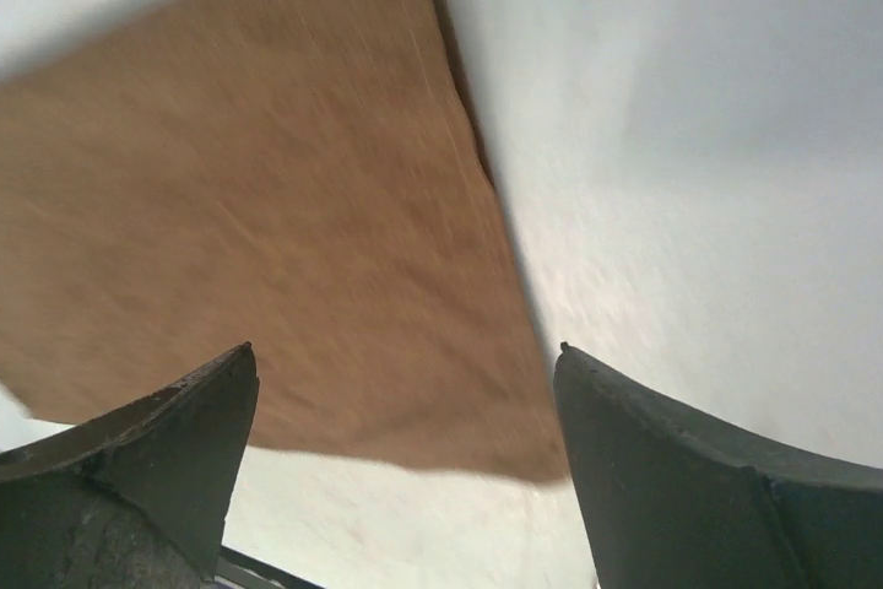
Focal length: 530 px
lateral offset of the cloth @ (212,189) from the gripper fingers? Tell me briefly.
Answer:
With respect to the gripper tips, the lateral displacement of the cloth @ (212,189) is 8.3cm left.
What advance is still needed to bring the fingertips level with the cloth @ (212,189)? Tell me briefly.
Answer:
The axial distance from the jaws to the cloth @ (212,189) is 9.6cm.
